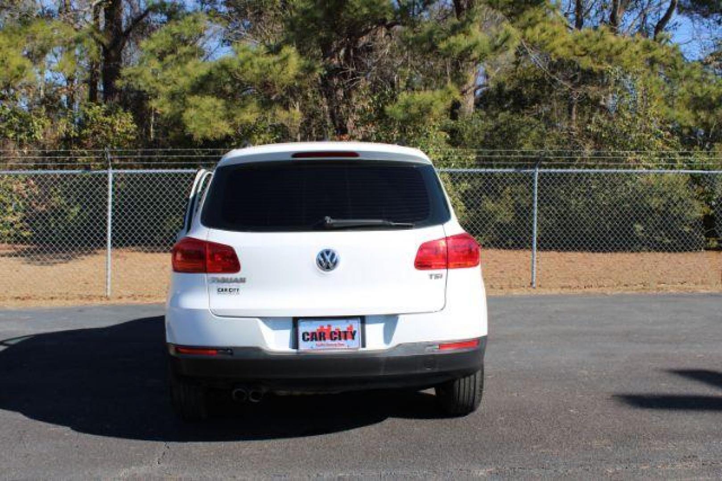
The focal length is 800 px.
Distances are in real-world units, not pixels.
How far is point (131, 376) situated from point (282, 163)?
8.91ft

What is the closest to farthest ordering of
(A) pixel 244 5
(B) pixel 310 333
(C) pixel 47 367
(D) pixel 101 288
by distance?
(B) pixel 310 333 < (C) pixel 47 367 < (D) pixel 101 288 < (A) pixel 244 5

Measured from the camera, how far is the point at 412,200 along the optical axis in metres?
4.71

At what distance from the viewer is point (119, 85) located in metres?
18.1

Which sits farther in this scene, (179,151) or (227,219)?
(179,151)

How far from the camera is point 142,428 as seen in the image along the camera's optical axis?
5.08 meters

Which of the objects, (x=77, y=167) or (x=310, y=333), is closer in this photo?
(x=310, y=333)

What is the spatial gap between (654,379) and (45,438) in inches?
174

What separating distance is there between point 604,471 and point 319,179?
2255 mm

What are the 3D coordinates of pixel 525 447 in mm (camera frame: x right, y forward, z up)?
(955, 4629, -1202)

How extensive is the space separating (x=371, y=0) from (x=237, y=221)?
11927mm

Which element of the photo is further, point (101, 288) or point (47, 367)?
point (101, 288)

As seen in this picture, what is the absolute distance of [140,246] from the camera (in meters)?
18.9

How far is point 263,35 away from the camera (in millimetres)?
21250

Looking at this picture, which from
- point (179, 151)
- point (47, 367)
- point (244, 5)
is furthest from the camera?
point (244, 5)

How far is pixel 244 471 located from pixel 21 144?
57.3 feet

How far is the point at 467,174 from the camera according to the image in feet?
56.8

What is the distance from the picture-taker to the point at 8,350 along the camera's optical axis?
24.8ft

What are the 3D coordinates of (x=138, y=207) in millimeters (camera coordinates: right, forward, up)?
(-5219, 18750, 770)

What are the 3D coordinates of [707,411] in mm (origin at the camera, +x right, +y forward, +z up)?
(2301, 5293, -1137)

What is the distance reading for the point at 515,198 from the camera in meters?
17.6

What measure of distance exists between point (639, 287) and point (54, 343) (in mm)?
8362

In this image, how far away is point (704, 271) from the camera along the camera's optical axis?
14.2 m
